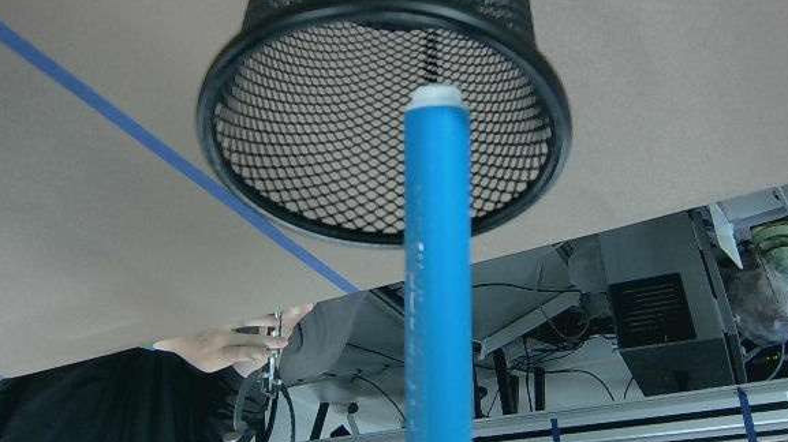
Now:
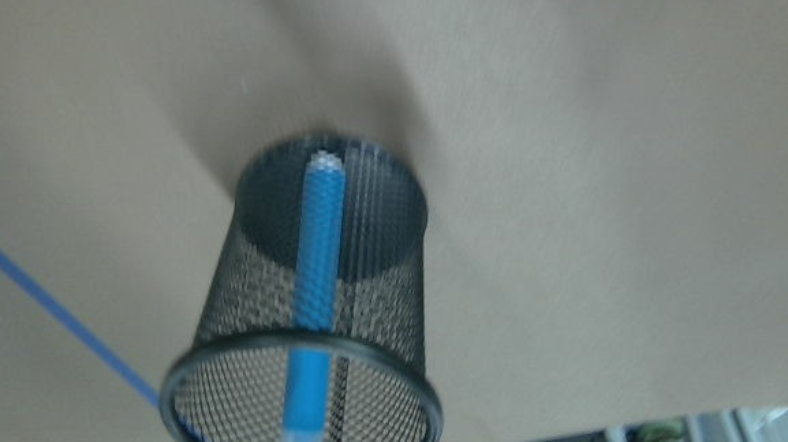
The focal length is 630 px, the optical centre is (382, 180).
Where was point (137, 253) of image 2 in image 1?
[173, 19]
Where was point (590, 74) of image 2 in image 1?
out of view
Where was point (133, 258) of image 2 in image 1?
[170, 27]
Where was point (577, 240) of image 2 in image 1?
out of view
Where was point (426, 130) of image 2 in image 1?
out of view
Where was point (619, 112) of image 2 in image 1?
out of view
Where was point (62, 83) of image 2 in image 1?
out of view
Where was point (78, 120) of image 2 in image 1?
out of view
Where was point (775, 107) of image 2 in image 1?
out of view
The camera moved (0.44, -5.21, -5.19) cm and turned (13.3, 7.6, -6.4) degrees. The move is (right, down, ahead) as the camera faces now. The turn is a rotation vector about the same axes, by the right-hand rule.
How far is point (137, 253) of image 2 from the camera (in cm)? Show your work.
In image 1: (173, 19)
Lens distortion: small
With the camera's turn undone = (173, 19) rotated by (-13.3, -7.6, 6.4) degrees = (97, 137)
Disparity in y = 137 - 253 = -116 px
Pixels from centre = 137 - 180 = -43 px
Depth = (focal length * move down - pixels from centre * move ahead) / disparity = (630 * (-5.21) - (-43) * (-5.19)) / (-116) = (-3282.3 - 223.17) / (-116) = -3505.47 / (-116) = 30.2 cm
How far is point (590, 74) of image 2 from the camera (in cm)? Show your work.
In image 1: out of view, so can't triangulate
Estimated depth: about 23.3 cm
